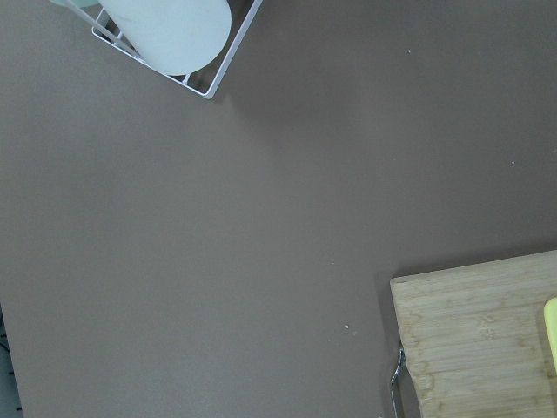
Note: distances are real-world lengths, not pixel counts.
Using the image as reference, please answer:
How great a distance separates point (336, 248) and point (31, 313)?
322 millimetres

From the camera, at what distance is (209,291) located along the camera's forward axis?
0.396 m

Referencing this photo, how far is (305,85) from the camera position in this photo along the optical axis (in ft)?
1.241

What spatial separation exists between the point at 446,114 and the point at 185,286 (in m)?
0.293

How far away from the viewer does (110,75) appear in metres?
0.401

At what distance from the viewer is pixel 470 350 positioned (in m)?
0.350

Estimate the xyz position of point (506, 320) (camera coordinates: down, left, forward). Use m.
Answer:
(0.094, -0.196, 0.345)

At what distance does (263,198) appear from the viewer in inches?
15.22

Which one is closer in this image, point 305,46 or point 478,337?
point 478,337

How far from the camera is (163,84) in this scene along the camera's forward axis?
395mm

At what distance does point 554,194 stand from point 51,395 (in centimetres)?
52.6

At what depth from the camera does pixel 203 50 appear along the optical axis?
0.941 ft

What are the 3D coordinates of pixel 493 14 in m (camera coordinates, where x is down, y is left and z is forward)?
(-0.174, -0.191, 0.356)

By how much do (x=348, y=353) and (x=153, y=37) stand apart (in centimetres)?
31.1

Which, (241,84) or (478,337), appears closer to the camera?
(478,337)

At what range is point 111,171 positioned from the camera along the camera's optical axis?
0.404 meters

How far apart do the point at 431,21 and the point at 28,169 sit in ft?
1.374

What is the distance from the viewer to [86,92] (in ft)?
1.329

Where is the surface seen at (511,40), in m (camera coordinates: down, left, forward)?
(-0.150, -0.205, 0.355)

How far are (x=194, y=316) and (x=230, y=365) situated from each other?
0.059 metres
